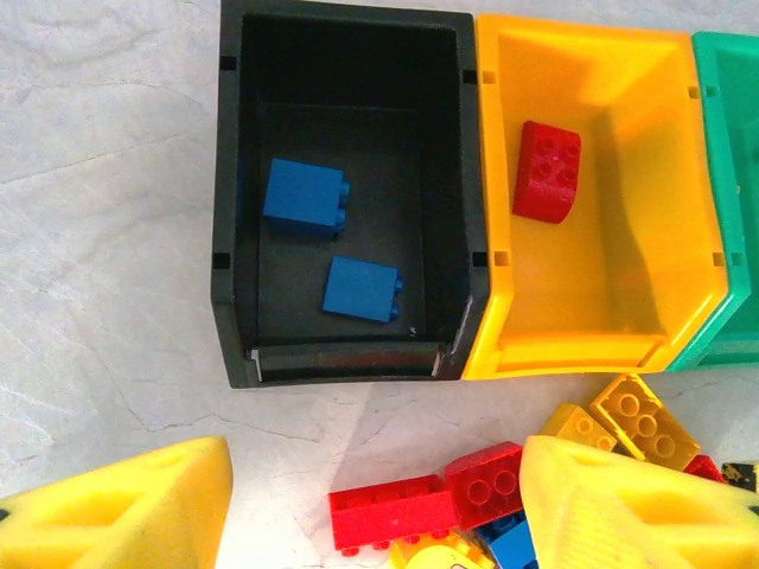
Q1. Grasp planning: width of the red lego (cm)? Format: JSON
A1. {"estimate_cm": 3.6}

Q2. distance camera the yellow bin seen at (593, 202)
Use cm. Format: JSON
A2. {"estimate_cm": 30.5}

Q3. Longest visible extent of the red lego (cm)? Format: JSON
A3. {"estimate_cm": 5.9}

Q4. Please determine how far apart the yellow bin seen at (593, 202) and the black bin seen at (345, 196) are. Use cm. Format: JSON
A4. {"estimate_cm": 16.7}

